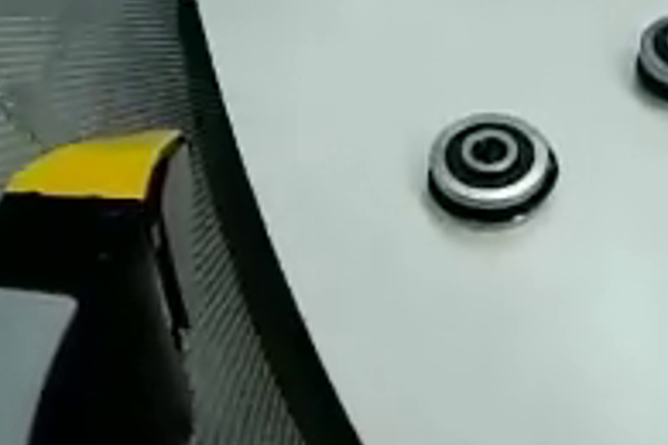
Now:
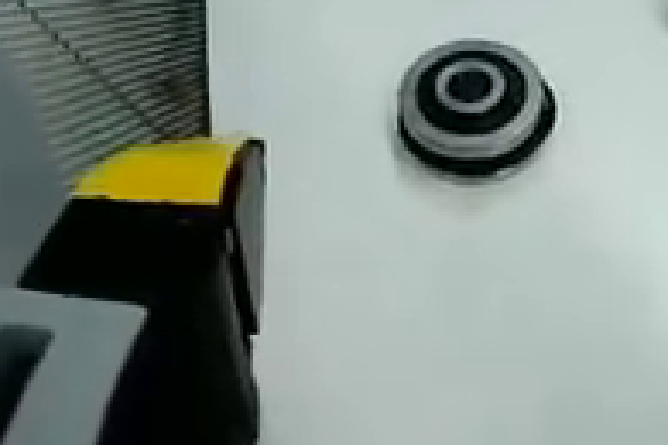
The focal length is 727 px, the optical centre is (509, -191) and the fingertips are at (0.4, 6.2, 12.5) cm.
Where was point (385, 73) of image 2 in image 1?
[405, 144]
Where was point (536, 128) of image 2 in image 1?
[544, 181]
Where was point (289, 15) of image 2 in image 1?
[299, 104]
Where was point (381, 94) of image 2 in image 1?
[406, 160]
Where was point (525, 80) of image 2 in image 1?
[532, 143]
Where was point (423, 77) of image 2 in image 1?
[449, 144]
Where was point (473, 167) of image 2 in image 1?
[494, 216]
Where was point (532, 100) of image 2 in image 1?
[539, 159]
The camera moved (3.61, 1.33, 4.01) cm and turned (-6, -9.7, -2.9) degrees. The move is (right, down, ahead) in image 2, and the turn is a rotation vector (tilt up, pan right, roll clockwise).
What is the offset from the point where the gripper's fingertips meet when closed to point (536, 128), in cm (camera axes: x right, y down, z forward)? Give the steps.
Same point in image 1: (544, 181)
Lens distortion: large, but it mostly cancels out here
Corrected for the turn = (544, 181) rotated by (6, 9.7, 2.9) degrees = (648, 100)
Shift in x = 648 - 536 = 112 px
Pixels from centre = 648 - 509 = 139 px
Depth = (focal length · move right - pixels from centre · move ahead) / shift = (727 · 3.61 - 139 · 4.01) / 112 = (2624.47 - 557.39) / 112 = 2067.08 / 112 = 18.5 cm
Right of the camera ≈ 0.7 cm
Down from the camera ≈ 8.7 cm
From the fingertips = (right, down, depth) - fingertips = (0.7, 8.7, 18.5) - (0.4, 6.2, 12.5) = (0.3, 2.5, 6.0) cm
If I closed now, would that point be between the fingertips? no
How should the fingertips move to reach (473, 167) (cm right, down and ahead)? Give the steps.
Same point in image 1: (494, 216)
Lens distortion: large, but it mostly cancels out here
Corrected for the turn = (494, 216) rotated by (6, 9.7, 2.9) degrees = (598, 126)
Shift in x = 598 - 473 = 125 px
Pixels from centre = 598 - 509 = 89 px
Depth = (focal length · move right - pixels from centre · move ahead) / shift = (727 · 3.61 - 89 · 4.01) / 125 = (2624.47 - 356.89) / 125 = 2267.58 / 125 = 18.1 cm
Right of the camera ≈ -1.0 cm
Down from the camera ≈ 9.8 cm
From the fingertips = (right, down, depth) - fingertips = (-1.0, 9.8, 18.1) - (0.4, 6.2, 12.5) = (-1.4, 3.6, 5.6) cm
If I closed now, would that point be between the fingertips? no
